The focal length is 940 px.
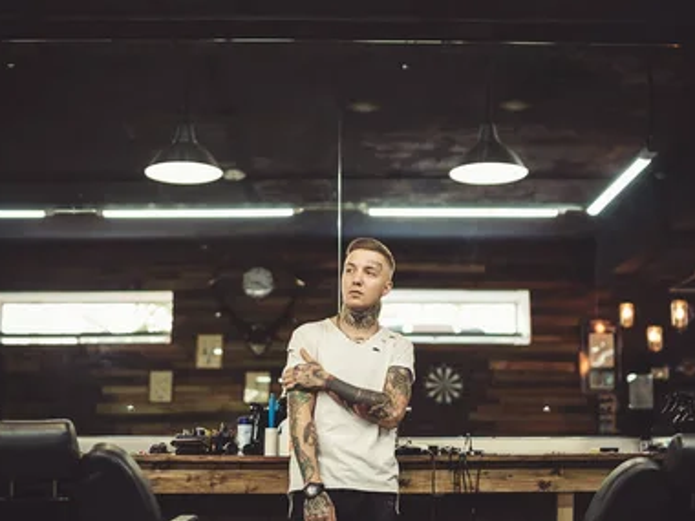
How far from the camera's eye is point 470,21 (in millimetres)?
4647

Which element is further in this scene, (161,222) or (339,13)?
(161,222)

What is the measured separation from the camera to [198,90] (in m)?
6.10

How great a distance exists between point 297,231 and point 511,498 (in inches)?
138

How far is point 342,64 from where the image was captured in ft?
18.0

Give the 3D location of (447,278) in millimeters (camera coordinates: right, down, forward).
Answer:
(809, 149, 7641)

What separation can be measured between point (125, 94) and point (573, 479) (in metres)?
3.86

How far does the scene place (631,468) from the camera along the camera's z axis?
104 inches

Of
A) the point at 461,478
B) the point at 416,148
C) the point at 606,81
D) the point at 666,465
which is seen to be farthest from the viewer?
the point at 416,148

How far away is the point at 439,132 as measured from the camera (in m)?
6.90

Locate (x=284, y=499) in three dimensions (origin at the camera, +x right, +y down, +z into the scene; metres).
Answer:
(-0.29, 1.12, 4.38)

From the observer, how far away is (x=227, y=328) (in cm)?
758

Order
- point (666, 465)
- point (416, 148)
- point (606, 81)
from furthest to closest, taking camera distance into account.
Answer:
point (416, 148)
point (606, 81)
point (666, 465)

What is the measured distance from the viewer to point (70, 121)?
6720 millimetres

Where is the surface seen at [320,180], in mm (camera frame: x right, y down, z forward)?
(-207, -630, 7424)

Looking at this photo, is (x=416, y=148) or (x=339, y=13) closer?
(x=339, y=13)

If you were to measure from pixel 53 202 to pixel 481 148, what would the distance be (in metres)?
3.63

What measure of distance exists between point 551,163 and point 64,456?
5.61m

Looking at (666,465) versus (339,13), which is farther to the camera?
(339,13)

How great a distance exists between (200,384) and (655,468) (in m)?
5.31

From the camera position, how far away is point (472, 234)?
777 centimetres

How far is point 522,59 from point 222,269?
317cm

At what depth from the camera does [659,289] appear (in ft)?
25.3
